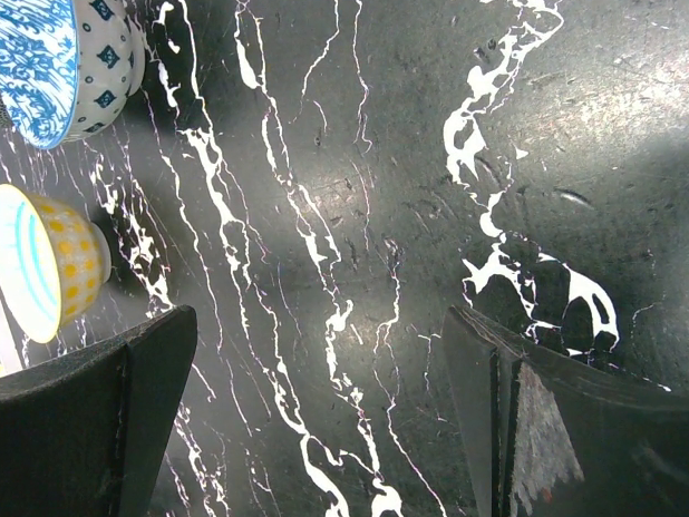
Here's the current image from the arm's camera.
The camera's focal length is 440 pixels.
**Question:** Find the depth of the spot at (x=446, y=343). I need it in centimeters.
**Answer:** 14.8cm

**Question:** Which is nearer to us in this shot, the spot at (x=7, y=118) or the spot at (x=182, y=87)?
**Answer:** the spot at (x=182, y=87)

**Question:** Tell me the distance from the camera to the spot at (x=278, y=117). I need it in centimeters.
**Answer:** 22.1cm

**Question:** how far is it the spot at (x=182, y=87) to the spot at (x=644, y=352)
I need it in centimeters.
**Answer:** 26.5cm

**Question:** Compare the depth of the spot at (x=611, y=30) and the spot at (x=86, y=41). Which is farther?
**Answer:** the spot at (x=86, y=41)

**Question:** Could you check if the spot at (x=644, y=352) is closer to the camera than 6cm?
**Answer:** no

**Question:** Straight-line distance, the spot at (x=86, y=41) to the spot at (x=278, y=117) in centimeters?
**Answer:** 10.2cm

